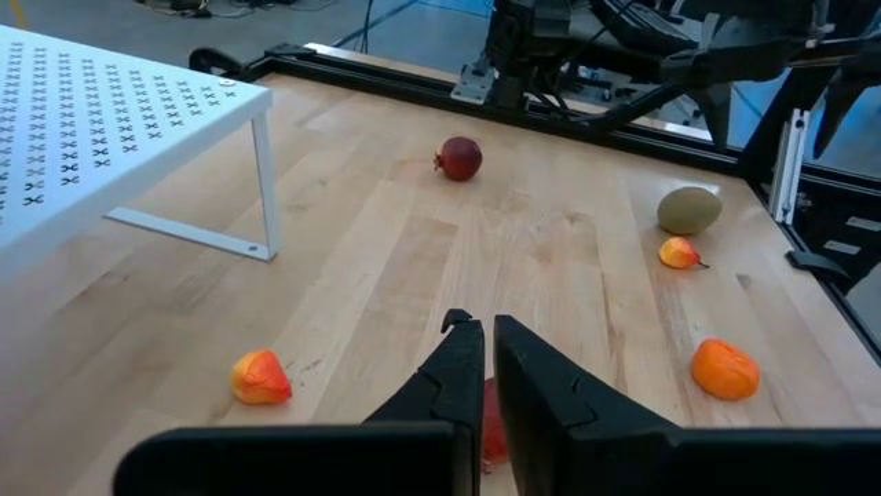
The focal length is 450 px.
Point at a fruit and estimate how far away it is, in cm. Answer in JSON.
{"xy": [723, 365], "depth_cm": 30.9}
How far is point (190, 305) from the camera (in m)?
0.31
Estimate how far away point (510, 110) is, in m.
0.65
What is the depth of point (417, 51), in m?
3.32
